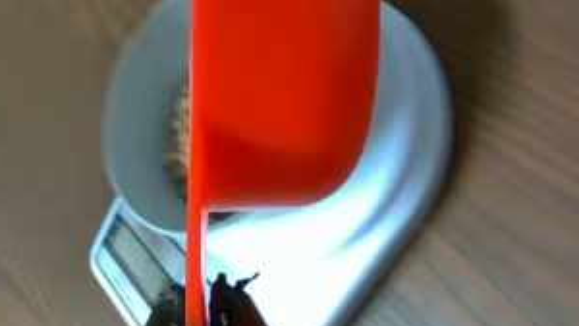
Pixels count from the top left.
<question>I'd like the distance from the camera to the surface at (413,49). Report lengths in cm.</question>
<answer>approximately 28.0 centimeters</answer>
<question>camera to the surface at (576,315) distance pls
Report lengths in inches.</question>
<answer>approximately 10.0 inches</answer>
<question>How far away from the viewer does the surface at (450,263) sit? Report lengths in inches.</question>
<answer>approximately 11.1 inches</answer>
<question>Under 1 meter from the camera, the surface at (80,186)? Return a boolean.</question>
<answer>true</answer>
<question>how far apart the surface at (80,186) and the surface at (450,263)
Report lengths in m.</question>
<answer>approximately 0.256 meters</answer>
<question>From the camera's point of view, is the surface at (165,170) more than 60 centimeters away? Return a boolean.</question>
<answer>false</answer>
